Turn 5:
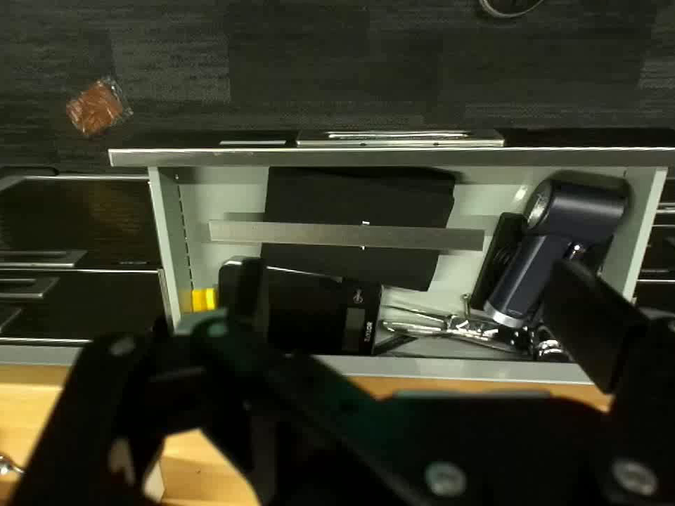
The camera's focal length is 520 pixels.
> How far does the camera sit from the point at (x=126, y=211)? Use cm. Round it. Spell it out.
One hundred seven centimetres.
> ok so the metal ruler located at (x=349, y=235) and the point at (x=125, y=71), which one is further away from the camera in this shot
The point at (x=125, y=71).
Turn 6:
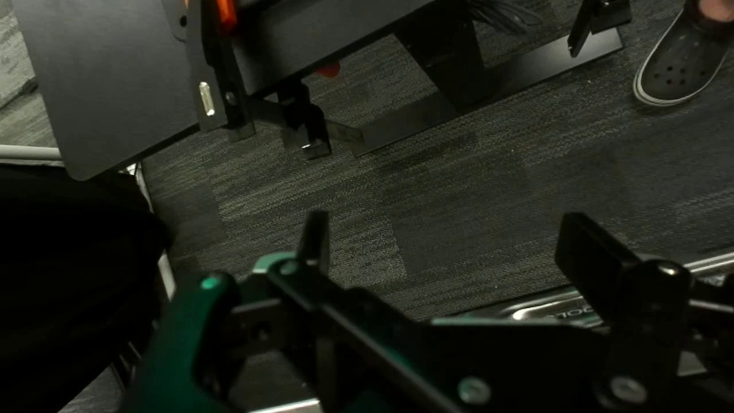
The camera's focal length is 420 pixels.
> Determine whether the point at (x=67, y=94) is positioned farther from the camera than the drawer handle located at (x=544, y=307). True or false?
True.
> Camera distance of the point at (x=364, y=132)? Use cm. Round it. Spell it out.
One hundred seven centimetres.
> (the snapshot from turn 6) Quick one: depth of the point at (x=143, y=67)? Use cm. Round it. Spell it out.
Thirty centimetres.
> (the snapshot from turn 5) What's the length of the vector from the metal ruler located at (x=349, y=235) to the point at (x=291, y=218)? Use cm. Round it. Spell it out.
Seven centimetres.
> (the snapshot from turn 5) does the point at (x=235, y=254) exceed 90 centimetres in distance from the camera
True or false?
False.
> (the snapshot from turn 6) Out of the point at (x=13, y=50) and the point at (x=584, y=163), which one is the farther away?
The point at (x=13, y=50).
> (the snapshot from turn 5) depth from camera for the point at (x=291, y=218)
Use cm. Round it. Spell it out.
Fifty-nine centimetres.
